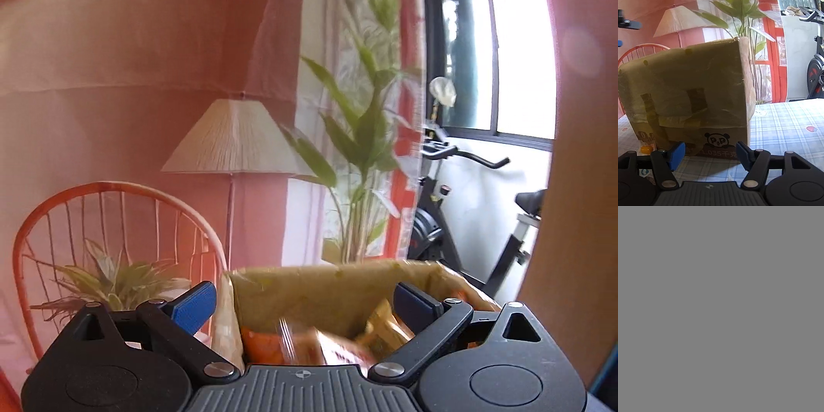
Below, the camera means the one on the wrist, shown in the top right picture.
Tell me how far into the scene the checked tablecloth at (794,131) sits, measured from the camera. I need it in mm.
293 mm
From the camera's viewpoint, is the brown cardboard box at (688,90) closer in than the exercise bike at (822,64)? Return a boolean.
True
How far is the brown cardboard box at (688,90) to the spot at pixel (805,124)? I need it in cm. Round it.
30 cm
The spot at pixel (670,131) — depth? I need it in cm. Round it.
26 cm
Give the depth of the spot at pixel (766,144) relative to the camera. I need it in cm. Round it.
28 cm
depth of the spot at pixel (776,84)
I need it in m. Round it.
0.65 m
